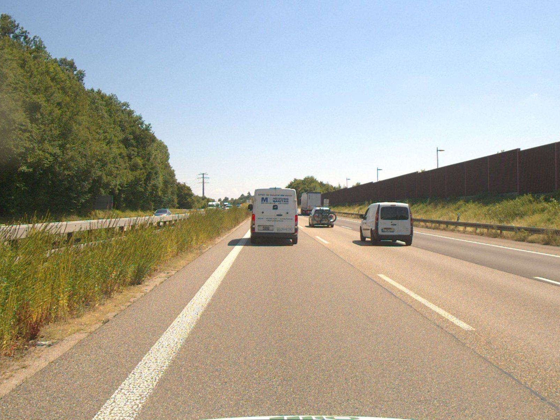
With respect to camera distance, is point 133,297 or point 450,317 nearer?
point 450,317

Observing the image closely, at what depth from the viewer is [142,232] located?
42.1 ft

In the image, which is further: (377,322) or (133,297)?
(133,297)

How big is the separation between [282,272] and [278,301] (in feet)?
13.5

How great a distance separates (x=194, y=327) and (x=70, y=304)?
1.95 metres

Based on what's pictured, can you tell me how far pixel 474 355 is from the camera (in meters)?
6.02

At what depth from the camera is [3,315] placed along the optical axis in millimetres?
6219

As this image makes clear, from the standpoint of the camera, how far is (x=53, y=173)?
62.1 m

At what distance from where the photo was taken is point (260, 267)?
1434 cm

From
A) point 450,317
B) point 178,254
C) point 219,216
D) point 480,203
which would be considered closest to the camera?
point 450,317

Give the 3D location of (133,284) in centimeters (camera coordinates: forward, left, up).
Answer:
(1118, 288, -139)

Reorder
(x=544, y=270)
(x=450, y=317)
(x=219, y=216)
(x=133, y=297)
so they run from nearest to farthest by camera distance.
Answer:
(x=450, y=317) < (x=133, y=297) < (x=544, y=270) < (x=219, y=216)

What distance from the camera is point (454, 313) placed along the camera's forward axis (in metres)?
8.44

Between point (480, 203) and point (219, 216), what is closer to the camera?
point (219, 216)

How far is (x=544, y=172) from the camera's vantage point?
4285 cm

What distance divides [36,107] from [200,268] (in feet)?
155

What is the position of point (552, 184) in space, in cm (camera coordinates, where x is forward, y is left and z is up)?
(4158, -2016, 182)

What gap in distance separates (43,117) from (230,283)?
48801 mm

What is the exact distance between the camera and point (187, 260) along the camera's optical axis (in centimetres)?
1626

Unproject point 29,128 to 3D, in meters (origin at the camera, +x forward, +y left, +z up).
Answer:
(47.89, 21.14, 6.57)

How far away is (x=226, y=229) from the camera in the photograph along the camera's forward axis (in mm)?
37007

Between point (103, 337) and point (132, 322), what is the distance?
0.93 meters

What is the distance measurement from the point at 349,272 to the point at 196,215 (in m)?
12.1
